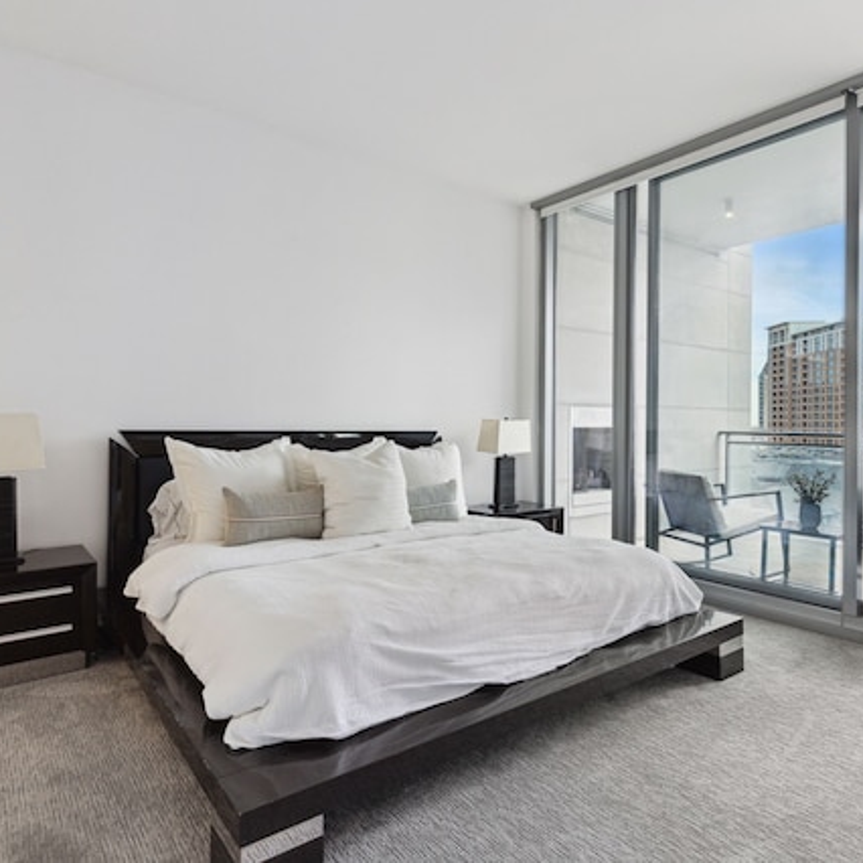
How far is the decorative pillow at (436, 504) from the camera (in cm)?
332.6
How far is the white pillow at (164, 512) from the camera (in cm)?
300.0
